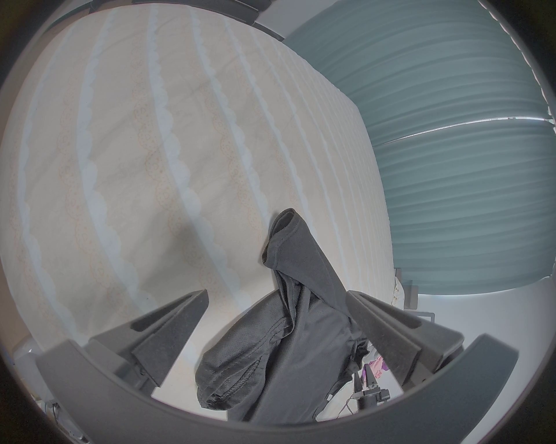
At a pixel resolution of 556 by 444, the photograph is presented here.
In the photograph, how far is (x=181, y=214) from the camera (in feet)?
0.386

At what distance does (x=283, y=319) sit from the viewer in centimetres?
17.1

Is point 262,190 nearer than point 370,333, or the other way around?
point 370,333

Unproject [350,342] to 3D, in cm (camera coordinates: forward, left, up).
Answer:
(31.2, -19.9, -32.8)

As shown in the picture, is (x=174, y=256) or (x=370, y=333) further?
(x=174, y=256)

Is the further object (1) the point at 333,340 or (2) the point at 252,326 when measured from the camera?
(1) the point at 333,340

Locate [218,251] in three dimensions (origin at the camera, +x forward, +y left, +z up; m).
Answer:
(0.138, 0.057, -0.028)

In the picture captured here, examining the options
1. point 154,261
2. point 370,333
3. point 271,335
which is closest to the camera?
point 370,333

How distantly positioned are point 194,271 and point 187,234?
0.111 ft

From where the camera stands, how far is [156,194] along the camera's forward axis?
0.339 ft

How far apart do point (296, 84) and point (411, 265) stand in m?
1.901

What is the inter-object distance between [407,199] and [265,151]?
1.514m

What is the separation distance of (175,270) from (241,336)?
8.8 cm

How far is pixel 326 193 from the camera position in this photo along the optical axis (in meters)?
0.287

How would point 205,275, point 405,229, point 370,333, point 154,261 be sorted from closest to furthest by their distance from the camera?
point 370,333 → point 154,261 → point 205,275 → point 405,229

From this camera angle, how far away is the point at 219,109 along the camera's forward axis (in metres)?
0.145

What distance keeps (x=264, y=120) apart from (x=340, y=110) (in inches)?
20.66

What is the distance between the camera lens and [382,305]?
0.063 meters

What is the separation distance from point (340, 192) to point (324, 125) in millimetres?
178

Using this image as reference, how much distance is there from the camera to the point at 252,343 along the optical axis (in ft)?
0.411

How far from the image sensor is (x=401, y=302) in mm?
942

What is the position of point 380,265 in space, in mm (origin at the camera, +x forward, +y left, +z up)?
(625, -500, -210)

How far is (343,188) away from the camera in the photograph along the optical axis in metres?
0.352
